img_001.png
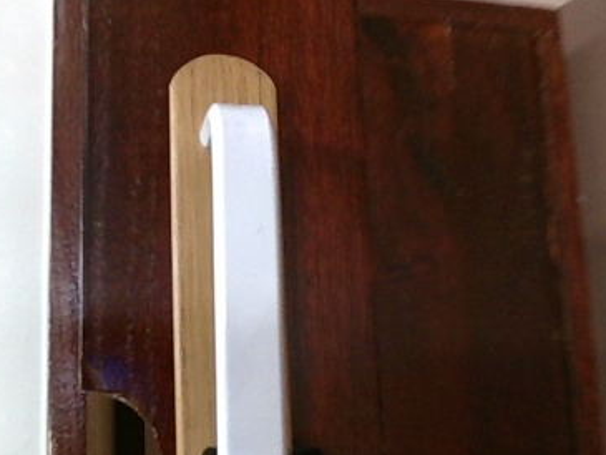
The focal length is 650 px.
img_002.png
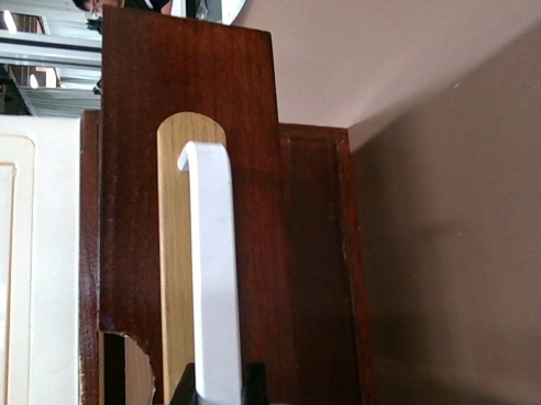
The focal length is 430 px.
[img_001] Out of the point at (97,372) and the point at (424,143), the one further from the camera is the point at (424,143).
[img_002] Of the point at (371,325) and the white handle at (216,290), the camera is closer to the white handle at (216,290).
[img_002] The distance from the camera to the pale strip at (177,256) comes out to 16.1 cm.
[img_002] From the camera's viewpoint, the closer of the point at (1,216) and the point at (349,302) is the point at (1,216).
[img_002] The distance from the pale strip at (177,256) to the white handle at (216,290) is 2.9 cm.
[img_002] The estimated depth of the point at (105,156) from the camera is 16.9 cm.
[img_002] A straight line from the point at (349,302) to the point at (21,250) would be 23.2 cm long.
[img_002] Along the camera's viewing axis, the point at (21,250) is 26.2 cm out.
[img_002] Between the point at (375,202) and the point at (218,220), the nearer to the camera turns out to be the point at (218,220).
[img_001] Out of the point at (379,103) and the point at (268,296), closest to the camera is the point at (268,296).
